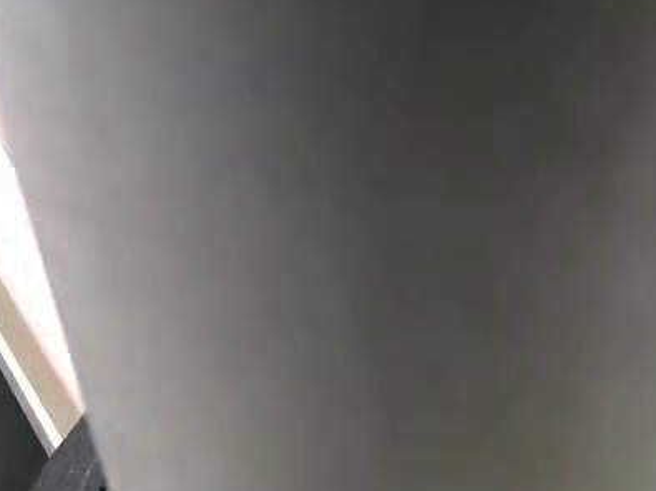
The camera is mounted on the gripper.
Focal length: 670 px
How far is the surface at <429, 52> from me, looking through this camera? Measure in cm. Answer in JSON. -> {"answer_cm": 4.0}
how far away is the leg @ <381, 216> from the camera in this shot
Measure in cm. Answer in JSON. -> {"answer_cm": 4.4}
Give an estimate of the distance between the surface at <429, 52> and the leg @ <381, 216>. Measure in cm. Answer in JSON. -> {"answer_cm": 1.1}
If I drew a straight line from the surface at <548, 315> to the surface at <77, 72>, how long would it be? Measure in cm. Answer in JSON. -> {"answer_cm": 3.7}
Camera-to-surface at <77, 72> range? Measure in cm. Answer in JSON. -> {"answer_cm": 4.6}
